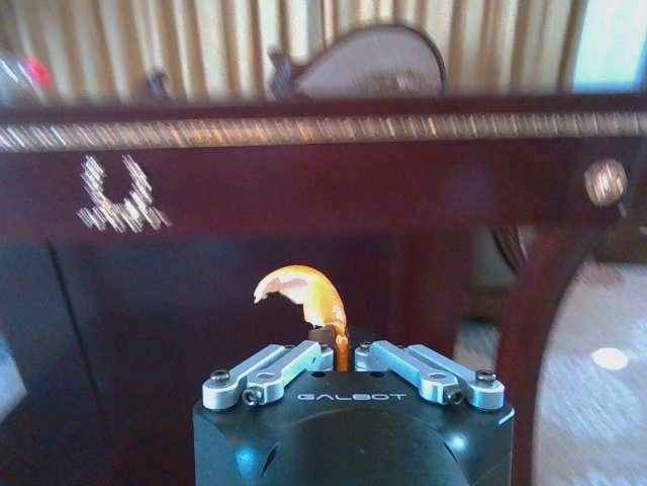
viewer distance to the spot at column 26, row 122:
39 cm.
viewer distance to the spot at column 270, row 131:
40 cm.
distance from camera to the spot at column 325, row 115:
39 cm.
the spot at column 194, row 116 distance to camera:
39 cm.
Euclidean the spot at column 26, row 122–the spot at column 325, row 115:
30 cm.
